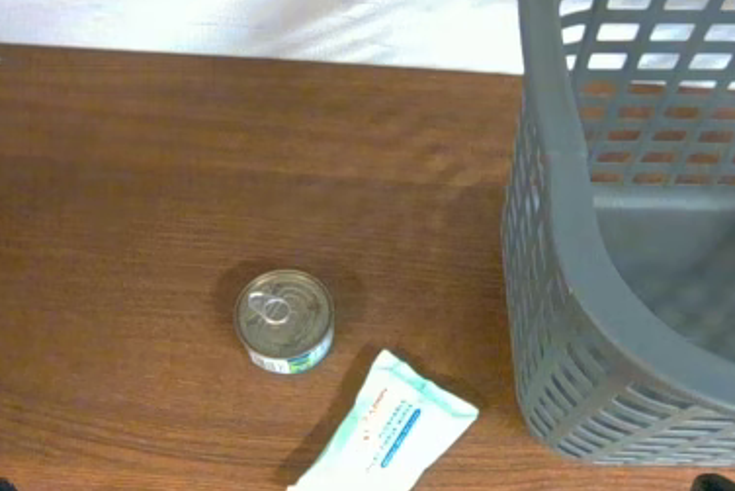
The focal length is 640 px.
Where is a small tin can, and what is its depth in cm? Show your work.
Pixel: (284, 310)
Edge pixels: (284, 270), (284, 372)
Size in the image = 372 − 270 = 102 px
True size ≈ 7.9 cm
Depth = focal length × true size ÷ size in the image = 640 × 7.9 ÷ 102 = 49.6 cm
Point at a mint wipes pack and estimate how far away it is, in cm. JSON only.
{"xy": [405, 421], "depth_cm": 45.0}
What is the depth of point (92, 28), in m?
0.64
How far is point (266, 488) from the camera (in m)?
0.46
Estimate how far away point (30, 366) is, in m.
0.49
